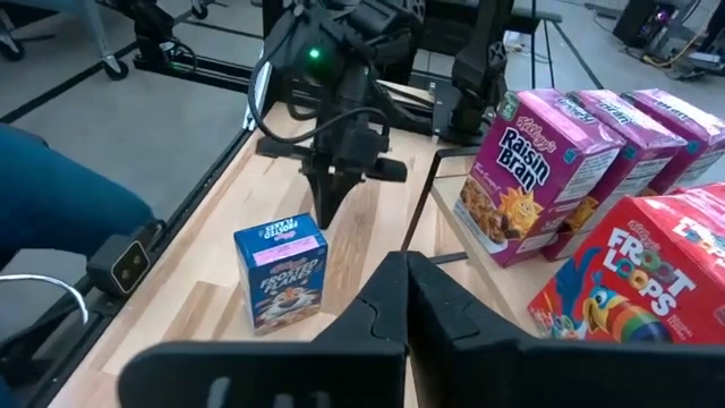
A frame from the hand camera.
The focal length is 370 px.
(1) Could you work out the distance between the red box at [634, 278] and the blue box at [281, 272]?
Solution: 10.0 inches
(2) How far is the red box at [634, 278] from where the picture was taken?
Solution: 7.5 inches
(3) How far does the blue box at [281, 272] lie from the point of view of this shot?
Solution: 12.7 inches
